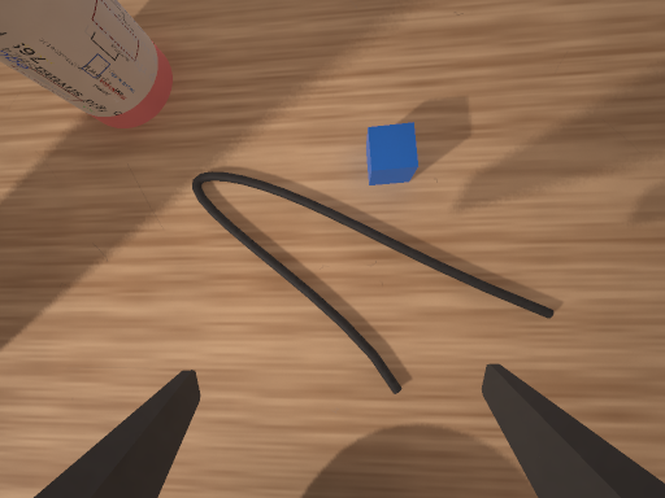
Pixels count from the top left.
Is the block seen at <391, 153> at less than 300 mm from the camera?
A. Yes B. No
A

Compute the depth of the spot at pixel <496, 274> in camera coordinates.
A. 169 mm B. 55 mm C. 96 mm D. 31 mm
A

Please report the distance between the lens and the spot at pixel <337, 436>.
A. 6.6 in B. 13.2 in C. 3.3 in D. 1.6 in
A

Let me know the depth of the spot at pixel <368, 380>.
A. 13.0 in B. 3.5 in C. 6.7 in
C

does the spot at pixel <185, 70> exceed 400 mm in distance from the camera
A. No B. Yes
A

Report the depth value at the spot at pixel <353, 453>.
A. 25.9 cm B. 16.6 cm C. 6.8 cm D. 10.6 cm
B

